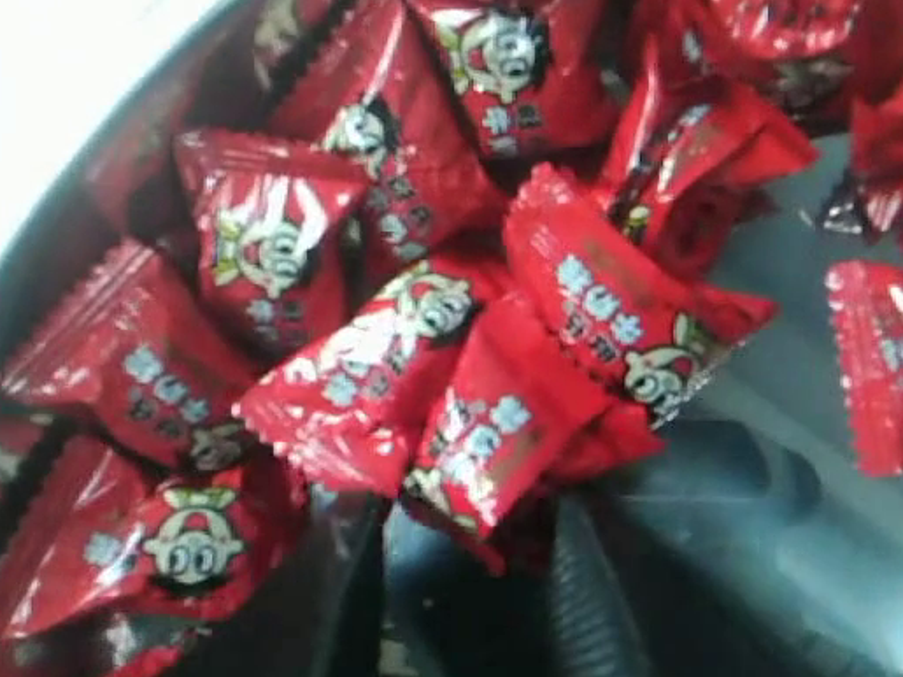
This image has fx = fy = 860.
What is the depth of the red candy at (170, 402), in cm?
12.1
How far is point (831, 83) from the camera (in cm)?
11.4
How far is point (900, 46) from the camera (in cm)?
11.1
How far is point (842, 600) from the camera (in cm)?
11.7
